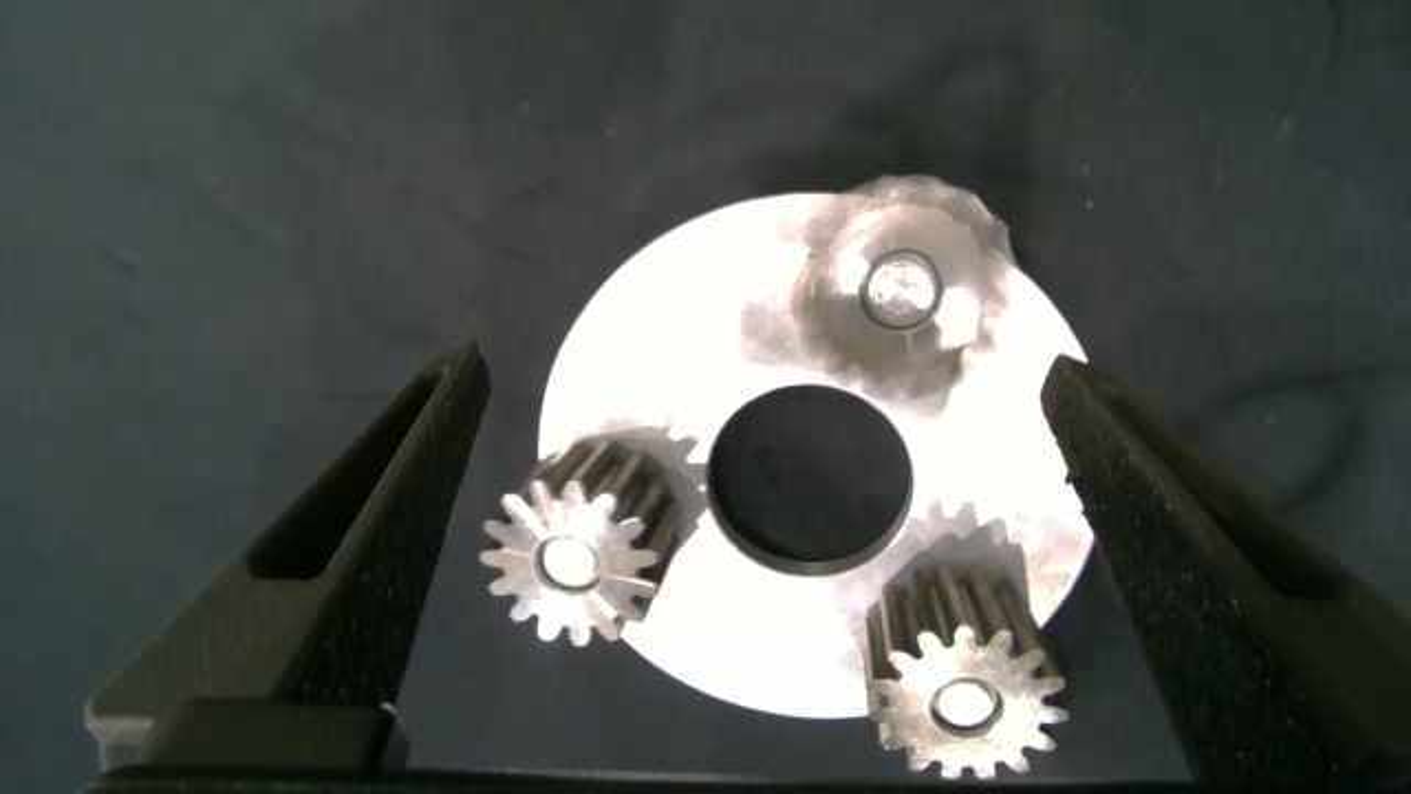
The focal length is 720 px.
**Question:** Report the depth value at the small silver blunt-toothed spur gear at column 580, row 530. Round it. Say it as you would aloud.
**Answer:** Fifteen centimetres

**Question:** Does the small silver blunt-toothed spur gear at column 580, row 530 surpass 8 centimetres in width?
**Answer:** No

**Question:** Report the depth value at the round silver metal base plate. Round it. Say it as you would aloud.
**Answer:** Seventeen centimetres

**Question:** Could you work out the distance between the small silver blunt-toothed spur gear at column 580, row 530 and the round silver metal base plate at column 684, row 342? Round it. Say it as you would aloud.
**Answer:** Five centimetres

